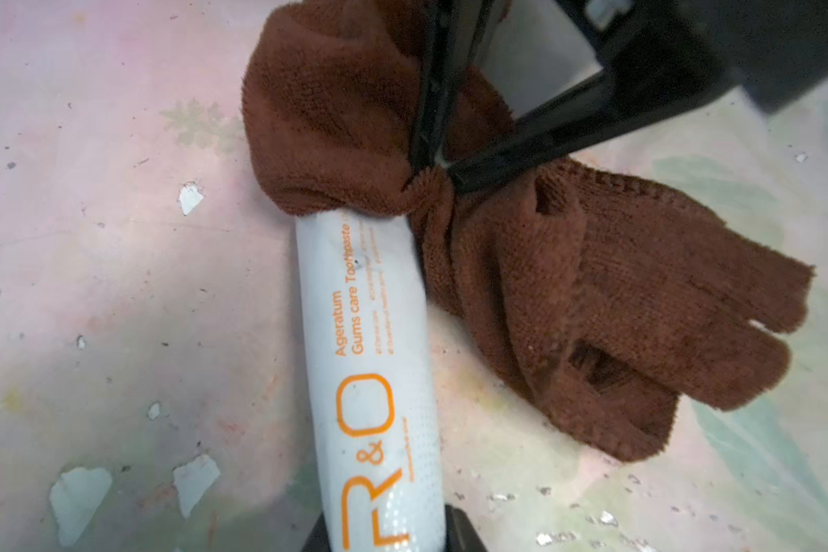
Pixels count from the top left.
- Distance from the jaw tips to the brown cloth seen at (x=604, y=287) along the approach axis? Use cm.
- approximately 2.8 cm
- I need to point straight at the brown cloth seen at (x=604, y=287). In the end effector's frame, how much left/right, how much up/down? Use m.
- right 0.059 m / up 0.049 m
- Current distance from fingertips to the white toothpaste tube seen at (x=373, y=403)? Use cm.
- approximately 3.2 cm
